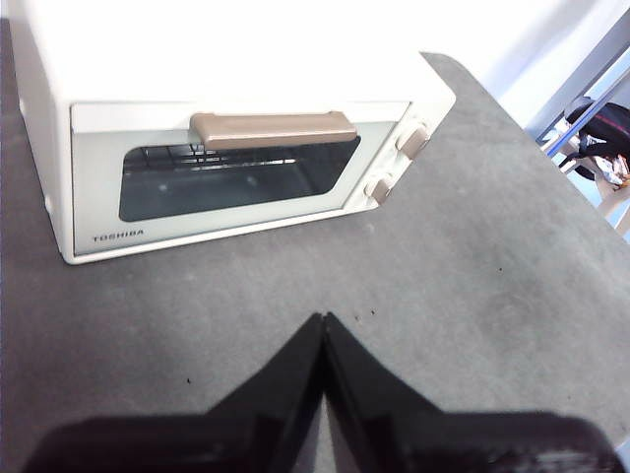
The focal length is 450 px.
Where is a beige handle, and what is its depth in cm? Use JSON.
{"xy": [221, 132], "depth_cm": 31.1}
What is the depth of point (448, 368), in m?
0.506
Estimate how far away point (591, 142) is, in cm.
188.3
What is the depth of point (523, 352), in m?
0.566
